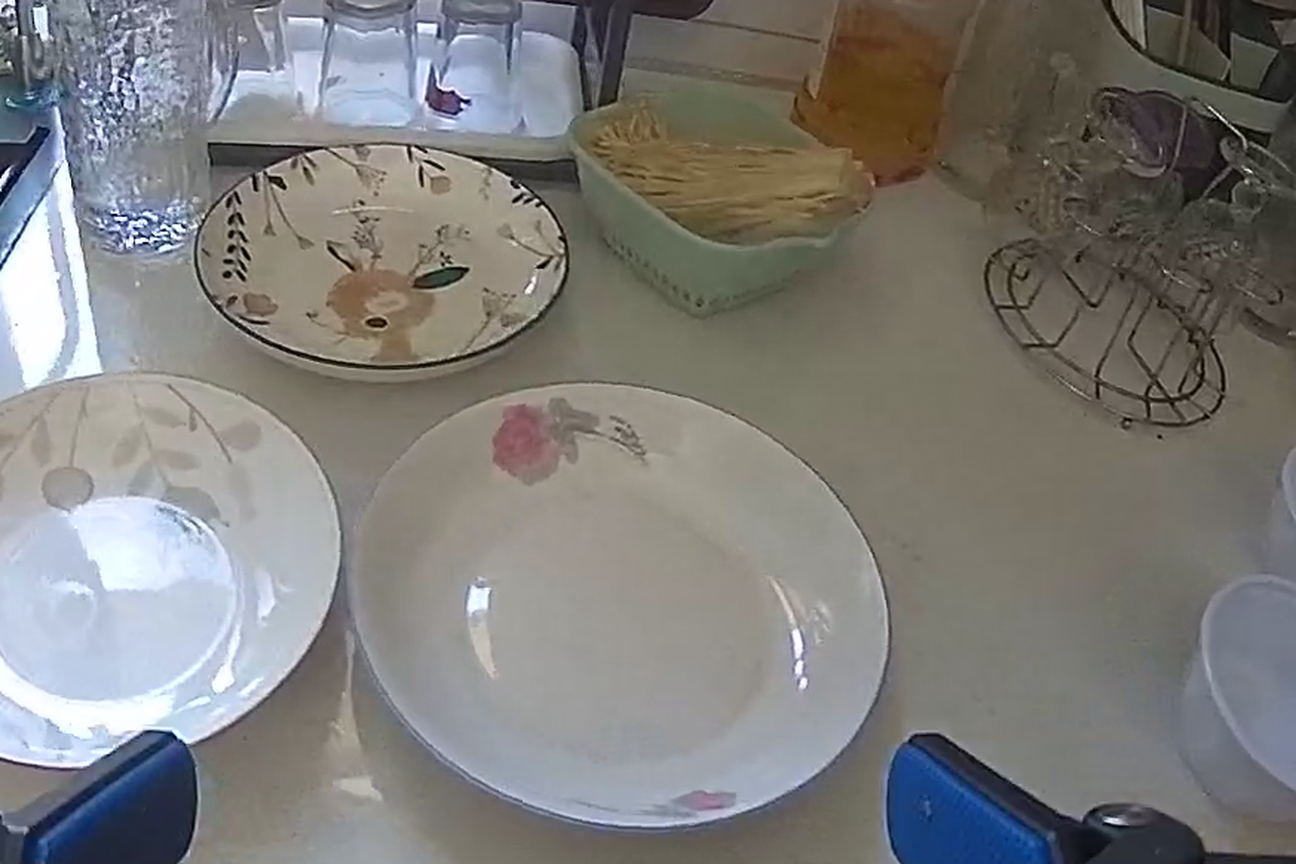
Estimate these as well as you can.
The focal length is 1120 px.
Should the camera swing right or left to carry the leaf-patterned plate at (103, 566) away from the centre of the view?

right

With pixel columns counted from the left edge, is the dark-rimmed flowered plate at (385, 262)'s column minus the centre column positive or negative?

negative

